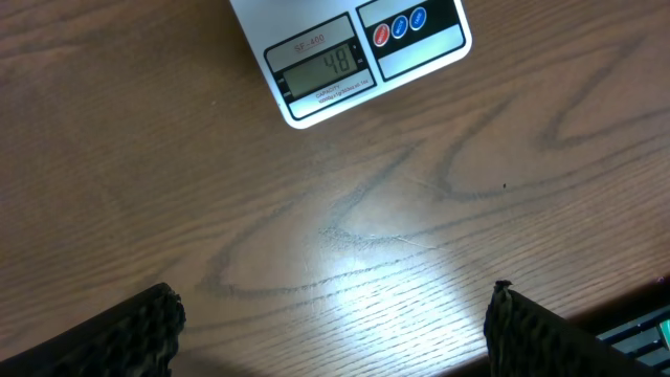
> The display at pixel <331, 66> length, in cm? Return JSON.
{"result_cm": 5.1}
